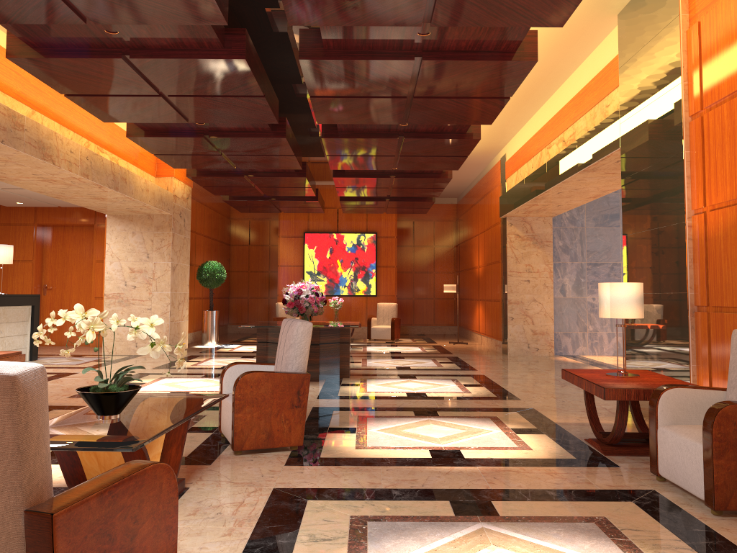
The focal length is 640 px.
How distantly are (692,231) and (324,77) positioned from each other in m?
3.61

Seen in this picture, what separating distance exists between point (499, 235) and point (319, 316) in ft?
19.9

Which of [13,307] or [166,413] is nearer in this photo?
[166,413]

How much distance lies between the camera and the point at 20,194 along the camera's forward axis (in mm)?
11494

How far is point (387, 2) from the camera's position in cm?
463

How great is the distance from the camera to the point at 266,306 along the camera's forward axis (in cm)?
1940

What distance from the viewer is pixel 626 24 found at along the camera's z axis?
21.7 ft

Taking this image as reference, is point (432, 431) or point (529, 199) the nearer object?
point (432, 431)

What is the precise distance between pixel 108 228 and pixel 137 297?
1.48 m

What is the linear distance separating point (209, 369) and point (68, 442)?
7.15m

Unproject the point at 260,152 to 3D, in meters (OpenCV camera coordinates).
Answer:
(-1.62, -1.47, 9.51)

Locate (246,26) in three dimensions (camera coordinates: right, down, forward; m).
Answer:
(-1.37, -2.52, 7.15)

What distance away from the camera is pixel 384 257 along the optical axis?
17.3 m

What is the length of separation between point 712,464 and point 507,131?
355 inches

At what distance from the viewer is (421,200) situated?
14406mm

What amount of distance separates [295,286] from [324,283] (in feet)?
26.6

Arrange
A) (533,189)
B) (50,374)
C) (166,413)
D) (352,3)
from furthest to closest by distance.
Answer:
(533,189), (50,374), (352,3), (166,413)

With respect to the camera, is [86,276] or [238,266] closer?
[86,276]

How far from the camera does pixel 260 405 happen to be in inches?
183

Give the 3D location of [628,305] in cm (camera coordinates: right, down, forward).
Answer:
(201, 42, 494)

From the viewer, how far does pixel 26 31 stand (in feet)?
17.7

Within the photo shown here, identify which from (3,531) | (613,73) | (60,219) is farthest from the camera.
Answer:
(60,219)

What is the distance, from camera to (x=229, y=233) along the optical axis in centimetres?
1948
